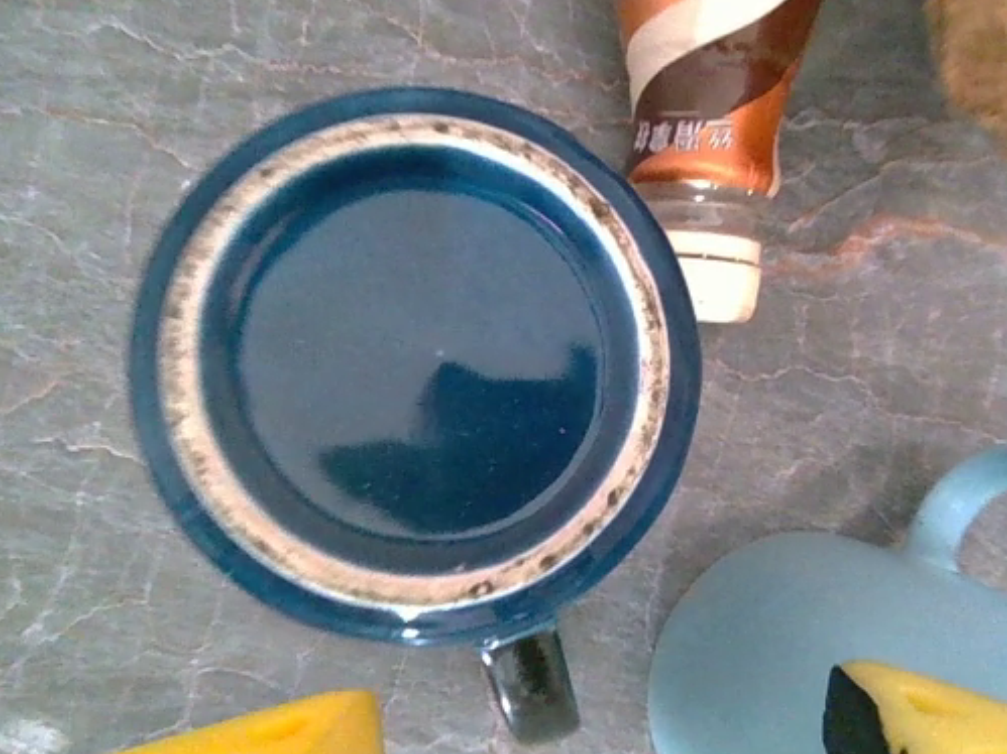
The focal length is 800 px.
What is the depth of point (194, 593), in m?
0.186
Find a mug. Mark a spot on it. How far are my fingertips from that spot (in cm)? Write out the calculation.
Where the fingertips would meet: pixel (601, 708), depth ≈ 9.4 cm
Mug: pixel (414, 347), depth ≈ 11.1 cm
Forward = object depth - fingertip depth = 11.1 - 9.4 = 1.7 cm
Right of the fingertips ≈ -2.6 cm
Down from the fingertips ≈ -4.4 cm
Total distance = sqrt(forward^2 + right^2 + down^2) = sqrt(1.7^2 + (-2.6)^2 + (-4.4)^2) = 5.4 cm
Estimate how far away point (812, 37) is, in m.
0.212
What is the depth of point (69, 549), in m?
0.182
